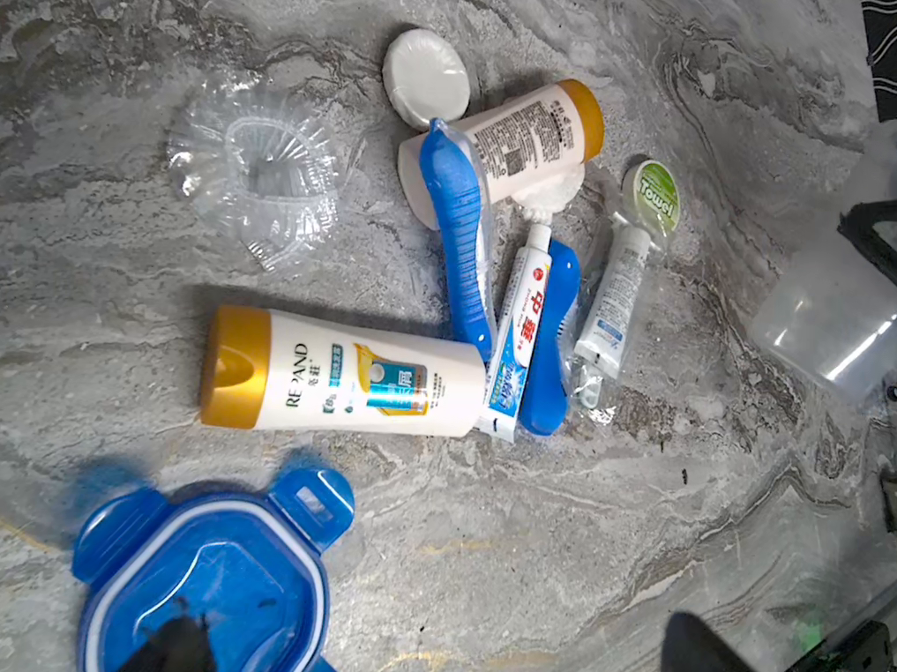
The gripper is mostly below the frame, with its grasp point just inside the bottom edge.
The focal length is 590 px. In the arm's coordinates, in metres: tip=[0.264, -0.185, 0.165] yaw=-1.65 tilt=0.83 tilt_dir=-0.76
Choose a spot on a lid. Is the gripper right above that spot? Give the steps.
Lid: pixel (215, 556)
Spot straight below the gripper: (210, 517)
Error right in the image ~ 0.004 m
Error up in the image ~ -0.014 m
Image right, in the arm's axes = (cos(yaw), sin(yaw)) = (cos(-1.65), sin(-1.65)) = (-0.079, -0.997)
Image up, in the arm's axes = (-sin(yaw), cos(yaw)) = (0.997, -0.079)
Move = error right * image right + error up * image up = 0.004 * (-0.079, -0.997) + (-0.014) * (0.997, -0.079) = (-0.014, -0.003) m
Goal = tip + move = (0.264, -0.185) + (-0.014, -0.003) = (0.250, -0.188) m
Length of the move = sqrt((-0.014)**2 + (-0.003)**2) = 0.014 m
Lined up (within 0.02 m)? 0.014 < 0.02, so yes
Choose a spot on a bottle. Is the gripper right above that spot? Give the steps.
Bottle: pixel (292, 373)
Spot straight below the gripper: (210, 517)
Error right in the image ~ 0.023 m
Error up in the image ~ 0.049 m
Image right, in the arm's axes = (cos(yaw), sin(yaw)) = (cos(-1.65), sin(-1.65)) = (-0.079, -0.997)
Image up, in the arm's axes = (-sin(yaw), cos(yaw)) = (0.997, -0.079)
Move = error right * image right + error up * image up = 0.023 * (-0.079, -0.997) + 0.049 * (0.997, -0.079) = (0.047, -0.027) m
Goal = tip + move = (0.264, -0.185) + (0.047, -0.027) = (0.311, -0.212) m
Length of the move = sqrt(0.047**2 + (-0.027)**2) = 0.054 m
Lined up (within 0.02 m)? 0.054 >= 0.02, so no
